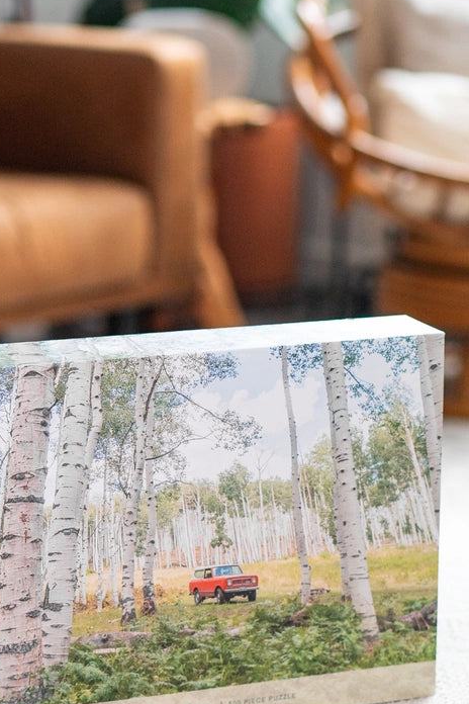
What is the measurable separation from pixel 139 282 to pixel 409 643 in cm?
181

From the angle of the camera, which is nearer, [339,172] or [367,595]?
[367,595]

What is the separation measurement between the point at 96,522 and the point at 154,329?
1.94 m

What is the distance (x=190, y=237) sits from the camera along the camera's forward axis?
299cm

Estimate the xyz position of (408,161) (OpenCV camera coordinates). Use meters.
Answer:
(0.33, -0.36, 2.74)

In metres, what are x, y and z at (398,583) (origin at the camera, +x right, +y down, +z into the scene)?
(0.13, 0.18, 1.17)

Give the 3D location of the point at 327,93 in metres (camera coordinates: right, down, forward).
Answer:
(0.21, -0.57, 3.19)

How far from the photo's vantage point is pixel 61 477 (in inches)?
42.0

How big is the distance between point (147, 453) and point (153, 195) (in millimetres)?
1848

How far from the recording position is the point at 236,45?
3492mm

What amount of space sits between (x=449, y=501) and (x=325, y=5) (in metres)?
1.59

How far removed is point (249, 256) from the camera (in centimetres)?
390

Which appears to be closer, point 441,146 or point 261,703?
point 261,703

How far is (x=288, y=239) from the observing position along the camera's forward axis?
4.00 meters

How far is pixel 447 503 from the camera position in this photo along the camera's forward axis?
7.97 ft

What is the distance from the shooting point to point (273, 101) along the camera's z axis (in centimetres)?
430

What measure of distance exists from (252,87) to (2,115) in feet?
4.63

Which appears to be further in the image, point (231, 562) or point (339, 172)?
point (339, 172)

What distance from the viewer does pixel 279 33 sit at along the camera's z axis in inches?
148

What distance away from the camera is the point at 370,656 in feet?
3.87

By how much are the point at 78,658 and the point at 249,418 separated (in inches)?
8.6
